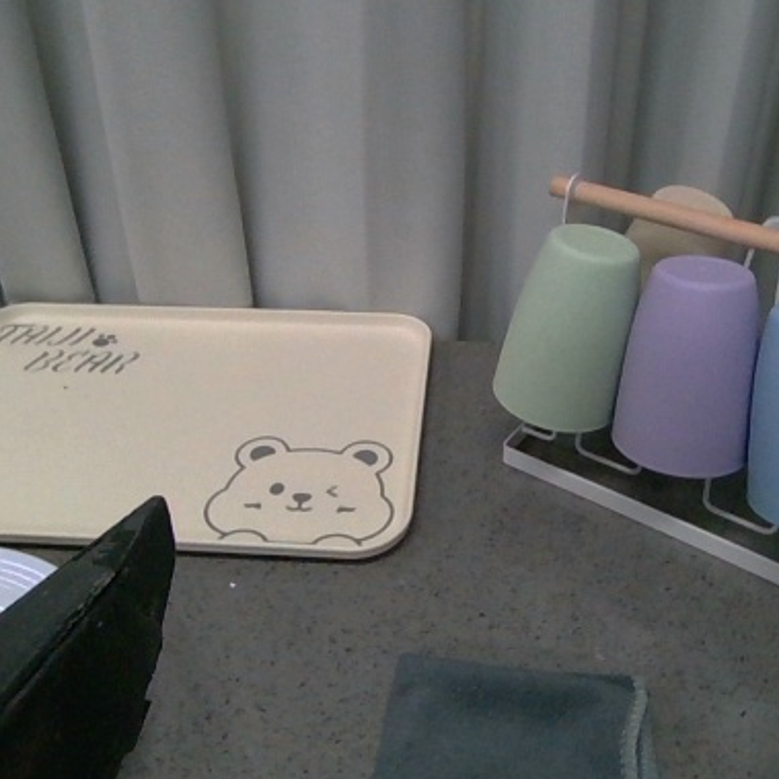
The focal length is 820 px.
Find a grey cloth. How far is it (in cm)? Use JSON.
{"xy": [481, 740], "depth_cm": 36.5}
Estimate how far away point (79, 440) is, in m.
0.56
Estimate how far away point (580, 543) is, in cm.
48.1
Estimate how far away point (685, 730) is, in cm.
37.7
